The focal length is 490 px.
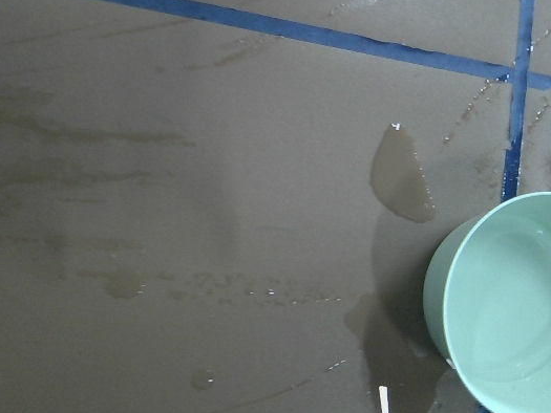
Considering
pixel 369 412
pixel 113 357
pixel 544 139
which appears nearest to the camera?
pixel 113 357

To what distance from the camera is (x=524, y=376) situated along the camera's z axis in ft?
0.93

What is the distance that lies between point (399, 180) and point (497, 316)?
0.10 metres

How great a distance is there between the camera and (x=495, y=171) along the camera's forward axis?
0.29 meters

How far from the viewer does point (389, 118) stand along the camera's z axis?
0.934ft

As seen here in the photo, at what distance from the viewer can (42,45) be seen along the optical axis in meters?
0.25

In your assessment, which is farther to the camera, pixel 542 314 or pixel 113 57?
pixel 542 314

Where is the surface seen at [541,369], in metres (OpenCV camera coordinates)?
(0.155, 0.095, 0.283)

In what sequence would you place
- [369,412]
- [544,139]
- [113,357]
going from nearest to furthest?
[113,357], [369,412], [544,139]

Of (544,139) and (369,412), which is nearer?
(369,412)

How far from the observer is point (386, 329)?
0.28 meters

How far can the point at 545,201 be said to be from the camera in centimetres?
25.8

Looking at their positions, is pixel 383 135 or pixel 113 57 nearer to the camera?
pixel 113 57

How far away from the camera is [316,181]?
0.28m

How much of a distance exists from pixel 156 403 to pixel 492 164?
0.775 feet

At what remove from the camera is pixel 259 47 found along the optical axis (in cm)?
27.3

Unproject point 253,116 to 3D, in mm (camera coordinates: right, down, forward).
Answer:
(-12, -50, 271)

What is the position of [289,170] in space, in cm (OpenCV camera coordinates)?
(0.8, -2.0, 27.4)

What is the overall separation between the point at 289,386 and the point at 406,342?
72mm

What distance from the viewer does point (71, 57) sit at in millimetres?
255

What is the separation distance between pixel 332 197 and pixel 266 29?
102 mm

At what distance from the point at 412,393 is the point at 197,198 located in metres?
0.17

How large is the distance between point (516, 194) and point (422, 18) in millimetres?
122
